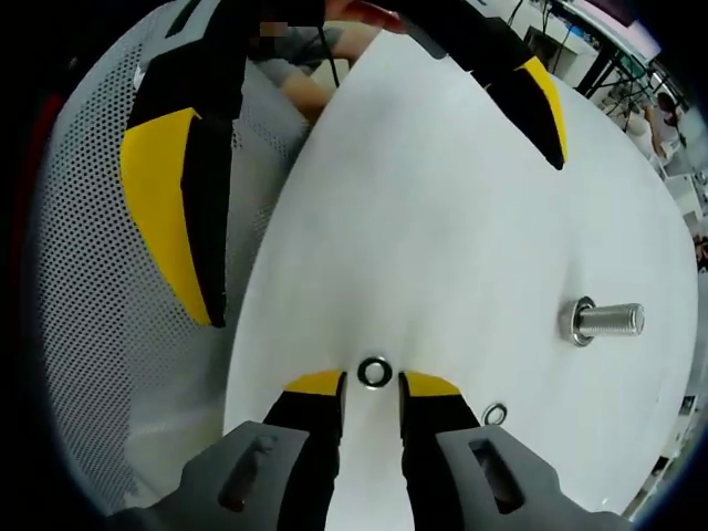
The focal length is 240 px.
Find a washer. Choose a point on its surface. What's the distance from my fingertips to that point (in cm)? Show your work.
Where the fingertips would meet: pixel (368, 377), depth ≈ 12.5 cm
Washer: pixel (375, 372), depth ≈ 12.3 cm
Ahead = object depth - fingertip depth = 12.3 - 12.5 = -0.2 cm
Right of the fingertips ≈ 0.4 cm
Down from the fingertips ≈ -0.5 cm
Straight-line distance = √(ahead² + right² + down²) = √((-0.2)² + 0.4² + (-0.5)²) = 0.7 cm
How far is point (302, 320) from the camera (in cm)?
13.1
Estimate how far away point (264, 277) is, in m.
0.137
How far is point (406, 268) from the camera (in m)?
0.133
